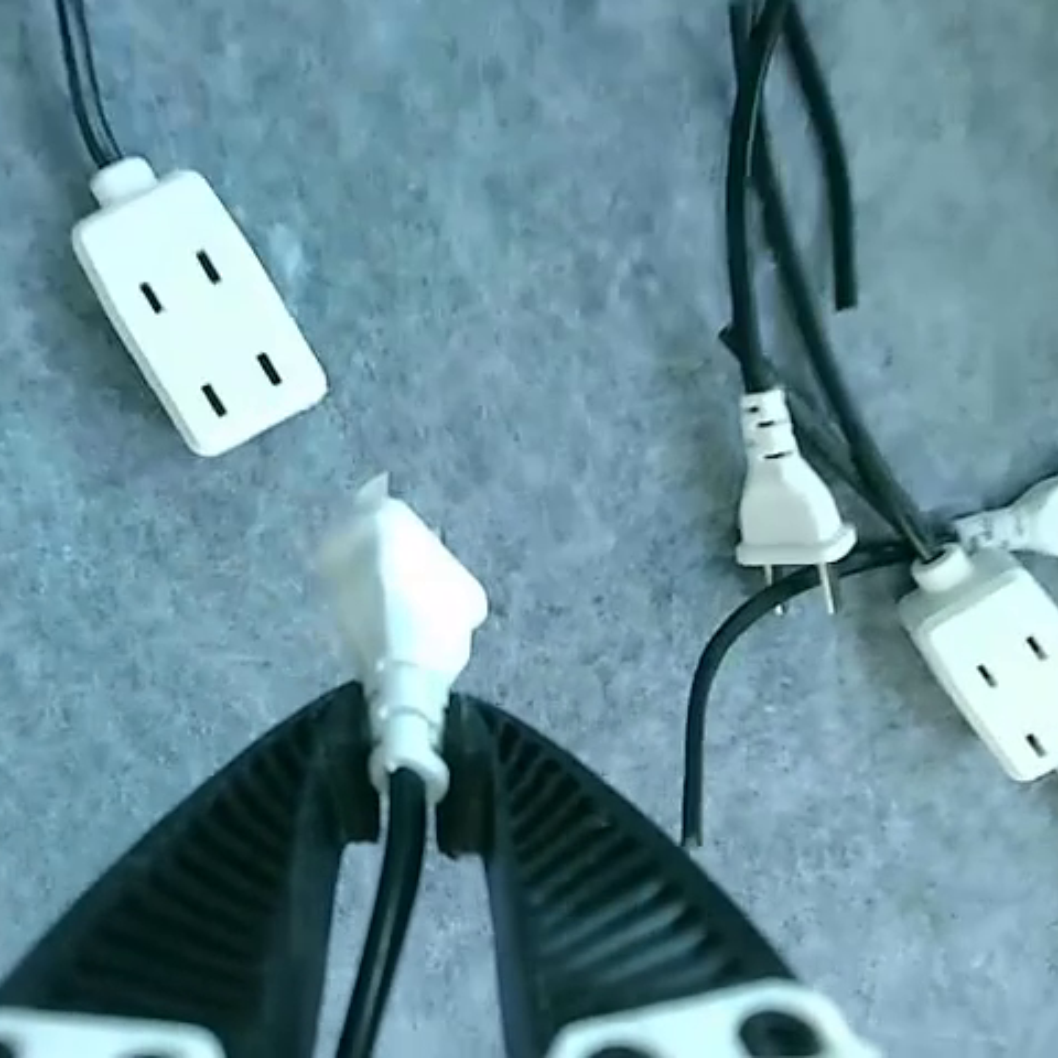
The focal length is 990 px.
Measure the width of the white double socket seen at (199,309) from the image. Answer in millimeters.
29 millimeters
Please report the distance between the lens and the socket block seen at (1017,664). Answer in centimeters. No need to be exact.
22 centimeters
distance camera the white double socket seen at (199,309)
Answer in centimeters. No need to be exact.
19 centimeters
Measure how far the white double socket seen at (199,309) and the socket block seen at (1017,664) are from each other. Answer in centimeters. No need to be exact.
19 centimeters
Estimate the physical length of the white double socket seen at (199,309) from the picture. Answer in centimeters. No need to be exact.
6 centimeters
